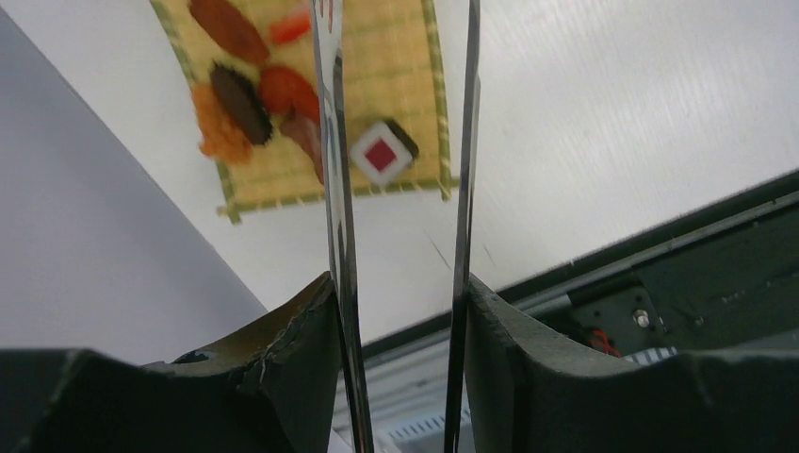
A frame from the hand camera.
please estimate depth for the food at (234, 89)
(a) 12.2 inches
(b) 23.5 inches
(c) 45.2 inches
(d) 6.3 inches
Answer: a
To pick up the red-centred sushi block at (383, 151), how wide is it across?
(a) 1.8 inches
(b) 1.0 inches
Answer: a
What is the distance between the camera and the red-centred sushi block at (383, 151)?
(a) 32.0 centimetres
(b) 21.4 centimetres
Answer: a
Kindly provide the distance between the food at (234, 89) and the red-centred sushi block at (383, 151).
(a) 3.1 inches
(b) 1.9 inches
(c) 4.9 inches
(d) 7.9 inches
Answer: c
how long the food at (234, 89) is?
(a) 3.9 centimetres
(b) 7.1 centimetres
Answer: b
